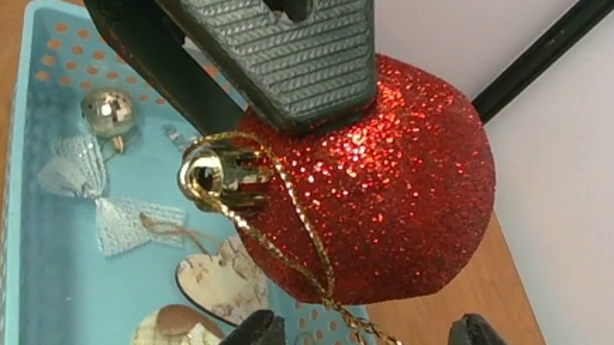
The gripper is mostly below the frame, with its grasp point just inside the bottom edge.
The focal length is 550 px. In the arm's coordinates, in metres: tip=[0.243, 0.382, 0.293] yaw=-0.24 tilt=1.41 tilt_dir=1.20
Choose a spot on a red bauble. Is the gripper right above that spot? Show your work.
Red bauble: at (396, 187)
Spot straight below the gripper: (374, 334)
Error right in the picture ≈ -0.015 m (measured in the arm's xy plane; from this camera angle, the point appears right of the landing spot)
Error up in the picture ≈ 0.007 m
Picture right, in the arm's axes = (cos(yaw), sin(yaw)) = (cos(-0.24), sin(-0.24)) = (0.971, -0.238)
Picture up, in the arm's axes = (-sin(yaw), cos(yaw)) = (0.238, 0.971)
Move = error right * picture right + error up * picture up = -0.015 * (0.971, -0.238) + 0.007 * (0.238, 0.971) = (-0.013, 0.010) m
New position = tip + move = (0.243, 0.382) + (-0.013, 0.010) = (0.230, 0.392) m
Distance to move = sqrt((-0.013)^2 + 0.010^2) = 0.016 m
Lined up (within 0.02 m)? 0.016 < 0.02, so yes
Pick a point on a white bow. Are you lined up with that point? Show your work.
White bow: at (73, 173)
Spot straight below the gripper: (374, 334)
Error right in the picture ≈ -0.060 m
Error up in the picture ≈ 0.222 m
Picture right, in the arm's axes = (cos(yaw), sin(yaw)) = (cos(-0.24), sin(-0.24)) = (0.971, -0.238)
Picture up, in the arm's axes = (-sin(yaw), cos(yaw)) = (0.238, 0.971)
Move = error right * picture right + error up * picture up = -0.060 * (0.971, -0.238) + 0.222 * (0.238, 0.971) = (-0.005, 0.230) m
New position = tip + move = (0.243, 0.382) + (-0.005, 0.230) = (0.238, 0.612) m
Distance to move = sqrt((-0.005)^2 + 0.230^2) = 0.230 m
Lined up (within 0.02 m)? 0.230 >= 0.02, so no
